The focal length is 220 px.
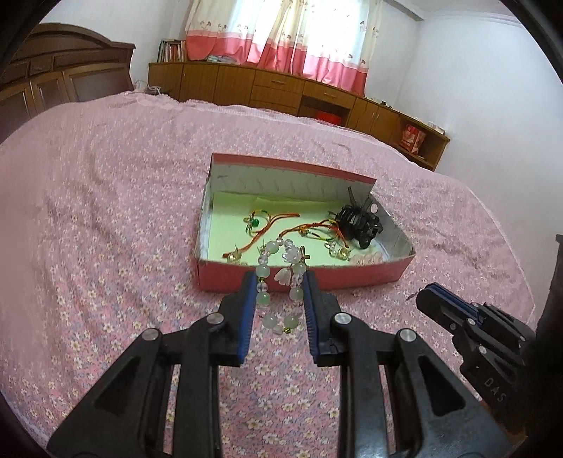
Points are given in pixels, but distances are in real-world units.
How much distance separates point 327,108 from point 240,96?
3.213 feet

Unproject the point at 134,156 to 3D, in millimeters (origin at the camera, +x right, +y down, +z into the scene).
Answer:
(-312, -148, 377)

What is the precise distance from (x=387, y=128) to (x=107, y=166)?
2.482 metres

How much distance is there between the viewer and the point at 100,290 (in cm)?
16.4

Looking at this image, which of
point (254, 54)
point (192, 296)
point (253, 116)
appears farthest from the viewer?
point (254, 54)

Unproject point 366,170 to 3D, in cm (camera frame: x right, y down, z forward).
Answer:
(24.1, -14.9, 54.4)

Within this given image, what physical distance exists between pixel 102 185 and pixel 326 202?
0.407 metres

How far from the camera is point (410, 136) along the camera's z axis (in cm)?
178.6

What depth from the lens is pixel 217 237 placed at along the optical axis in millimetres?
276

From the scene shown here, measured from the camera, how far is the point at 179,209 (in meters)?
0.300

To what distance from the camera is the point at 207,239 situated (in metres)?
0.267

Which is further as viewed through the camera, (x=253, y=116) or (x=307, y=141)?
(x=253, y=116)

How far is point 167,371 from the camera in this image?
5.8cm

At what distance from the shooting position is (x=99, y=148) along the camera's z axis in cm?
36.5

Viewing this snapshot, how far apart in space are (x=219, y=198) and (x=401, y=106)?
3.011m

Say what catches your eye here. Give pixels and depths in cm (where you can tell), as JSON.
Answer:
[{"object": "bead bracelet", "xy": [277, 282]}, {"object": "black clip", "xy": [358, 220], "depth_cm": 31.3}, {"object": "red box", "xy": [346, 278], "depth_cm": 23.3}]

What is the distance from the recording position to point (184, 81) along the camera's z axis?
168.9 cm

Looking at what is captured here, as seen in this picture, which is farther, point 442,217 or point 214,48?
point 214,48
